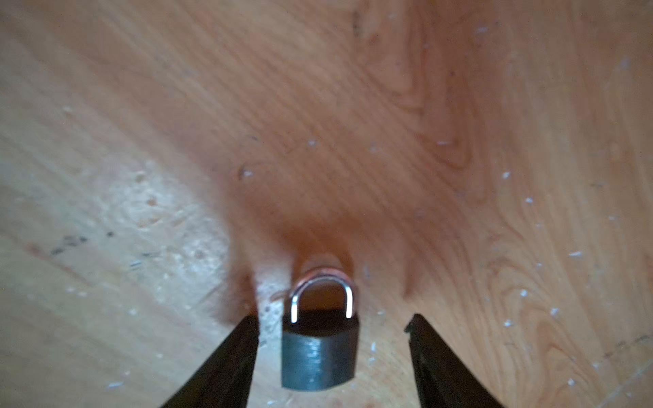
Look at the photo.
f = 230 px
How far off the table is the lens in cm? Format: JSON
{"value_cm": 8.2}

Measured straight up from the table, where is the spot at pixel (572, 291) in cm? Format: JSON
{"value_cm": 0.0}

